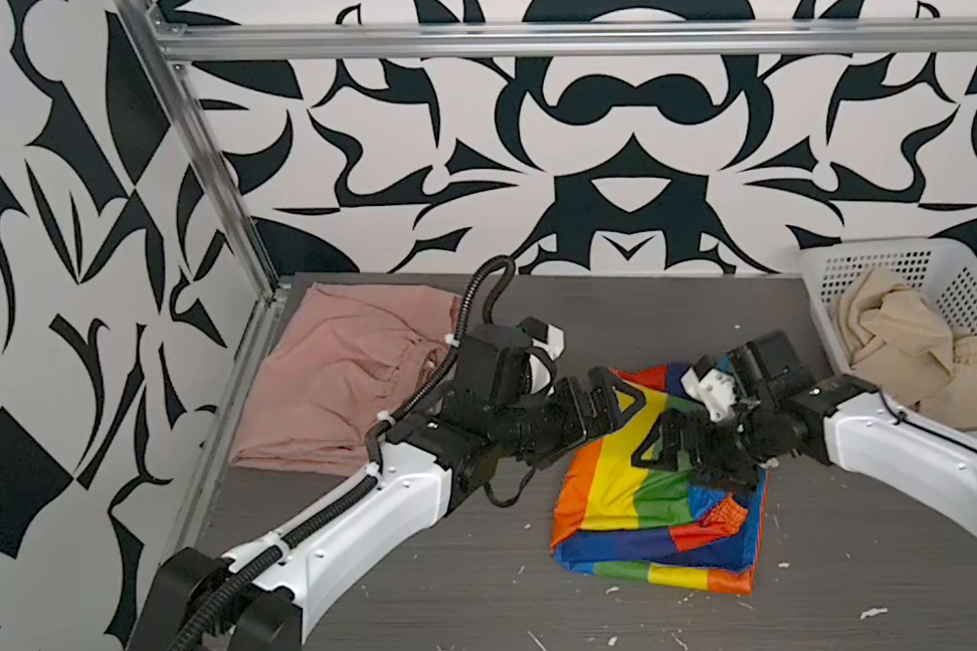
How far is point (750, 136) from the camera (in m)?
1.098
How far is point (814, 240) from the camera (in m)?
1.228
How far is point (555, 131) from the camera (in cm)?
109.2
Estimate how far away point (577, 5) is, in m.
0.945
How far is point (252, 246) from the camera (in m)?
1.206
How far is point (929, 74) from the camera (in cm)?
102.4
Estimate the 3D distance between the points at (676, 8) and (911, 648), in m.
0.811
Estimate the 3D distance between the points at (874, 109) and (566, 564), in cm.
74.8
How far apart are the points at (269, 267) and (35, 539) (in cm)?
59.8
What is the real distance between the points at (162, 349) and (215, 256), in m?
0.204
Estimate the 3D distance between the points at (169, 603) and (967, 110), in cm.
110.3
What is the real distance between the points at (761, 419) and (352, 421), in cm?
55.6
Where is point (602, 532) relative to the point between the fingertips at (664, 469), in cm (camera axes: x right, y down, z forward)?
-7.4, 7.7, 0.6
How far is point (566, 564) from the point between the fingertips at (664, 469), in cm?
16.7
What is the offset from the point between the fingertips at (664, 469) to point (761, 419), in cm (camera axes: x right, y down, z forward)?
8.8, -7.0, -12.5
